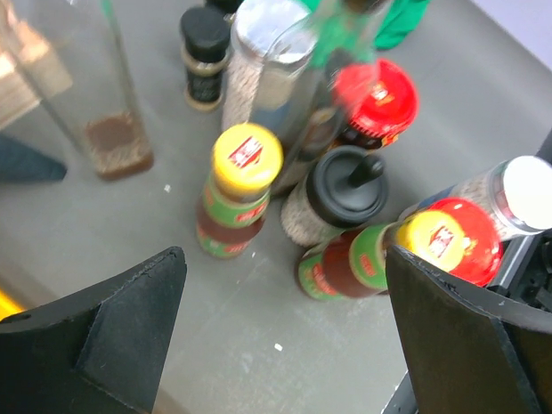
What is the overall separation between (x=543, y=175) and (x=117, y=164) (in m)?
0.345

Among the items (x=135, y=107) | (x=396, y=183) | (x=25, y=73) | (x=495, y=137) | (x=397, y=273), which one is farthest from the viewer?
(x=495, y=137)

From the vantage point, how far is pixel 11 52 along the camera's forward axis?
0.182 metres

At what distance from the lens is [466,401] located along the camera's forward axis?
3.19 inches

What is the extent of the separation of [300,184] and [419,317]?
196mm

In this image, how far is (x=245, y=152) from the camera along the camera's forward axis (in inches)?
6.49

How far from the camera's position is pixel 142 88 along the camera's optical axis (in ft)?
1.205

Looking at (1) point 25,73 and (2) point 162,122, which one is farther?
(2) point 162,122

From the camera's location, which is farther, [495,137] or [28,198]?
[495,137]

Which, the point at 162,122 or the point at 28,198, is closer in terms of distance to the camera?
the point at 28,198

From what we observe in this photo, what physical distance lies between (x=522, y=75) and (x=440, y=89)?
0.150 m

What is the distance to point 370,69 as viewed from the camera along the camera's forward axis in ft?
0.627

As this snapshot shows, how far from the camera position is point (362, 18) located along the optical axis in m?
0.150

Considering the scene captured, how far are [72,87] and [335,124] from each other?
0.528 feet

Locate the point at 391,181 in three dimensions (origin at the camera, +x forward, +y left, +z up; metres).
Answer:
(0.400, -0.133, 0.030)

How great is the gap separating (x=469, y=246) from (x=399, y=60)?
1.014 ft

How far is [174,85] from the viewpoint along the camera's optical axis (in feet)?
1.234

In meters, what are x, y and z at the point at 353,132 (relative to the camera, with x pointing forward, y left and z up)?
(0.265, -0.059, 0.057)

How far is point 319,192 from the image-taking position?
0.257 metres

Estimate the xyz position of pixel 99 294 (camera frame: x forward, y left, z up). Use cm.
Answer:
(9.3, 4.7, -2.3)

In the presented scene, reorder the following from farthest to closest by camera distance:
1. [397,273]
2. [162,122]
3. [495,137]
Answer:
[495,137] → [162,122] → [397,273]

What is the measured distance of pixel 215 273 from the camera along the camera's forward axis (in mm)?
332

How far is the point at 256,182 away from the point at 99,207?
8.86 inches
